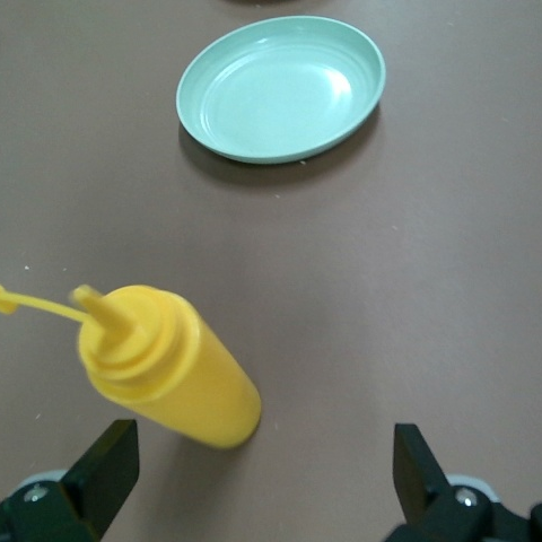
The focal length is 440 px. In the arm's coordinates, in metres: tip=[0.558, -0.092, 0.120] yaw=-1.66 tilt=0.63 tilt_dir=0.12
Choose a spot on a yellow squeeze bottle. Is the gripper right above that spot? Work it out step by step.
Yellow squeeze bottle: pixel (151, 355)
Spot straight below the gripper: (310, 462)
Offset right in the picture ≈ -0.043 m
Offset up in the picture ≈ 0.026 m
Picture right, in the arm's axes = (cos(yaw), sin(yaw)) = (cos(-1.66), sin(-1.66)) = (-0.089, -0.996)
Picture up, in the arm's axes = (-sin(yaw), cos(yaw)) = (0.996, -0.089)
Move = offset right · picture right + offset up · picture up = -0.043 · (-0.089, -0.996) + 0.026 · (0.996, -0.089) = (0.030, 0.041) m
Target = tip + move = (0.558, -0.092) + (0.030, 0.041) = (0.588, -0.051) m
Distance to move = √(0.030² + 0.041²) = 0.051 m
Lined up (within 0.02 m)? 0.051 ≥ 0.02, so no
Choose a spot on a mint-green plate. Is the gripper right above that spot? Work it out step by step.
Mint-green plate: pixel (285, 87)
Spot straight below the gripper: (310, 462)
Offset right in the picture ≈ -0.017 m
Offset up in the picture ≈ 0.346 m
Picture right, in the arm's axes = (cos(yaw), sin(yaw)) = (cos(-1.66), sin(-1.66)) = (-0.089, -0.996)
Picture up, in the arm's axes = (-sin(yaw), cos(yaw)) = (0.996, -0.089)
Move = offset right · picture right + offset up · picture up = -0.017 · (-0.089, -0.996) + 0.346 · (0.996, -0.089) = (0.346, -0.014) m
Target = tip + move = (0.558, -0.092) + (0.346, -0.014) = (0.904, -0.106) m
Distance to move = √(0.346² + (-0.014)²) = 0.346 m
Lined up (within 0.02 m)? 0.346 ≥ 0.02, so no
